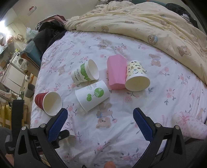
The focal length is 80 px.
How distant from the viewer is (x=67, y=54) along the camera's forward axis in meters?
0.43

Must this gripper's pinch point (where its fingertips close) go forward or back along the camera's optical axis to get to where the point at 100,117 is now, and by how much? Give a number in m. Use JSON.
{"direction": "forward", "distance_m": 0.087}

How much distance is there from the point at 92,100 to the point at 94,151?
0.458 ft

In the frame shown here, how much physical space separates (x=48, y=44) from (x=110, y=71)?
0.86 metres

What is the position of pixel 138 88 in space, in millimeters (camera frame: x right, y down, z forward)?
(110, 7, 210)

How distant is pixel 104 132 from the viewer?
0.19m

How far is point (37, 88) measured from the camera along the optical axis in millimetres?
341

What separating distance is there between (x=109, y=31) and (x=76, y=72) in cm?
33.1

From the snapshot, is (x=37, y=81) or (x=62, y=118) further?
(x=37, y=81)

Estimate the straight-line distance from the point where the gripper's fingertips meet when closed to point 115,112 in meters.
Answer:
0.10

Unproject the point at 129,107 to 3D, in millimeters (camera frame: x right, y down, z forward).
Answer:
(82, 62, 207)

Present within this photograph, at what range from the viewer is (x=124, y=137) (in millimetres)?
164

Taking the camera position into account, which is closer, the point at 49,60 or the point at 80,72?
the point at 80,72

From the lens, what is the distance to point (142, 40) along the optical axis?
0.30m

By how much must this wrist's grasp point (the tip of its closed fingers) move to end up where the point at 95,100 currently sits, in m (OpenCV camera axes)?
(-0.014, 0.000, 0.069)

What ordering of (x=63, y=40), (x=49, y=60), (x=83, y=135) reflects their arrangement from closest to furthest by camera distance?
(x=83, y=135)
(x=49, y=60)
(x=63, y=40)

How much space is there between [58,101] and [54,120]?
226 mm

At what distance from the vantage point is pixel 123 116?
20.0 cm

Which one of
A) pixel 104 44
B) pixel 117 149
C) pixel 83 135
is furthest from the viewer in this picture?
pixel 104 44

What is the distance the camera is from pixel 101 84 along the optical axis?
208 mm

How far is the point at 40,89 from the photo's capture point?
1.100 ft

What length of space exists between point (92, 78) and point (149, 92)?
0.587 feet

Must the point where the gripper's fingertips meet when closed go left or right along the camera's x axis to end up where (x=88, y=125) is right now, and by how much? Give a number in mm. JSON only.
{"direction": "left", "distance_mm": 36}

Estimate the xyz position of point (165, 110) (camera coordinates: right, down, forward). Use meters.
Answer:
(0.176, 0.066, 0.155)

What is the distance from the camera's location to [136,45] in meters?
0.29

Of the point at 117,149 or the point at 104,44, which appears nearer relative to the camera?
the point at 117,149

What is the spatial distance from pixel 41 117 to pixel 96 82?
292 millimetres
